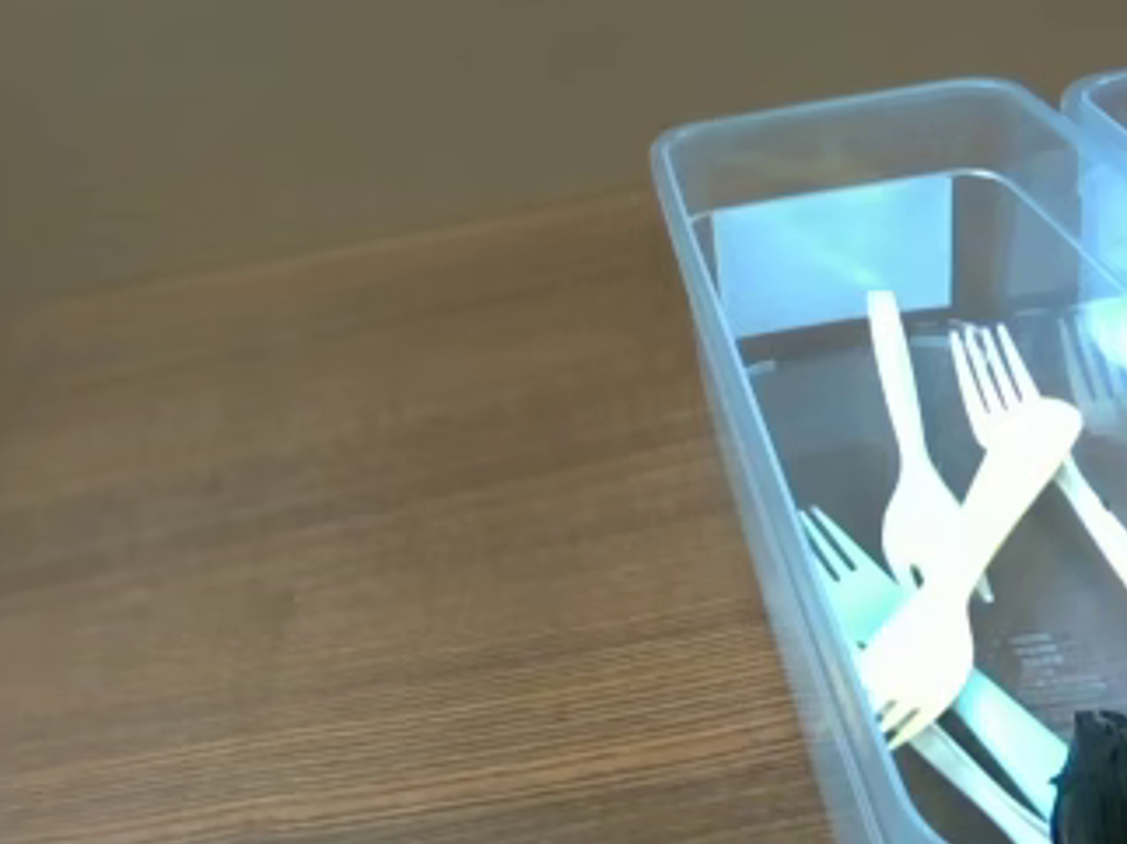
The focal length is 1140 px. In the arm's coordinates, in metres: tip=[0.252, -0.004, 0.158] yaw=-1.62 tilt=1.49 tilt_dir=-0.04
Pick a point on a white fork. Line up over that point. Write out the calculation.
White fork: pixel (988, 362)
Where the gripper would land: below the image
Gap right in the image ≈ 0.146 m
Gap up in the image ≈ 0.293 m
Image right, in the arm's axes = (cos(yaw), sin(yaw)) = (cos(-1.62), sin(-1.62)) = (-0.049, -0.999)
Image up, in the arm's axes = (-sin(yaw), cos(yaw)) = (0.999, -0.049)
Move = gap right × image right + gap up × image up = 0.146 × (-0.049, -0.999) + 0.293 × (0.999, -0.049) = (0.286, -0.160) m
Goal = tip + move = (0.252, -0.004) + (0.286, -0.160) = (0.538, -0.164) m
Length of the move = √(0.286² + (-0.160)²) = 0.328 m
Already lined up (within 0.02 m)? 0.328 ≥ 0.02, so no
